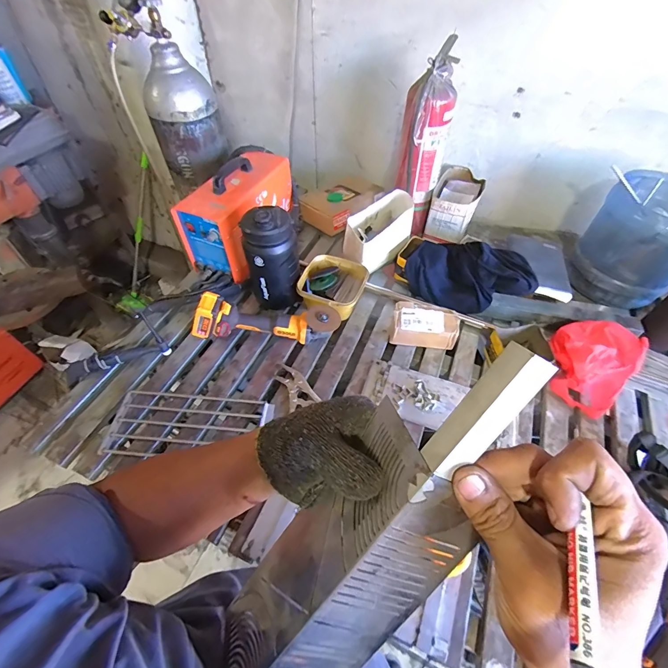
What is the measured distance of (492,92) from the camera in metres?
1.019

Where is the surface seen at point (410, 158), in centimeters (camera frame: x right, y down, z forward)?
(22.1, -50.2, 101.4)

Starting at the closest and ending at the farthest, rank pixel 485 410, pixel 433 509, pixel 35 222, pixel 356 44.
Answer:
pixel 485 410 < pixel 433 509 < pixel 356 44 < pixel 35 222

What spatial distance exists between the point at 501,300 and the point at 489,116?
0.578m

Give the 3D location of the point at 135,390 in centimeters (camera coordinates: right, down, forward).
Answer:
(-47.5, 13.5, 85.5)

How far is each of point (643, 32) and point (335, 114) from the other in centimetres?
83.3

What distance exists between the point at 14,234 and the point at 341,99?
1.635 m

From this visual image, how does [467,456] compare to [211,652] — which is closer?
[467,456]

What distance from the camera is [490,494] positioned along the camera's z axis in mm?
204

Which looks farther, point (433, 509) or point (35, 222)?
point (35, 222)

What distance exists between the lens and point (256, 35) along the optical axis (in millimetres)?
1105

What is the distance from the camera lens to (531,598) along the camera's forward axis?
0.575 ft

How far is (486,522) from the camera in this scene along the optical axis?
0.201 metres

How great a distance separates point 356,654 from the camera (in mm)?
268

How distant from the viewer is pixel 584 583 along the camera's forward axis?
0.167 m

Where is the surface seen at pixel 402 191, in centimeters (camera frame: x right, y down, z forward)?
(20.8, -43.3, 107.3)

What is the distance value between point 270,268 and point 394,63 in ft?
2.405

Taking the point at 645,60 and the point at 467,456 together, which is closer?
the point at 467,456

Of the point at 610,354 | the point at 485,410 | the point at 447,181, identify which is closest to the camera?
the point at 485,410

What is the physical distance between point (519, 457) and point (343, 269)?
868 mm

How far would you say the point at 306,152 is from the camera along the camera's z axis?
4.543 ft

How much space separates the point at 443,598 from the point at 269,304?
77.3cm

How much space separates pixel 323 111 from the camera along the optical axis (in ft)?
4.043
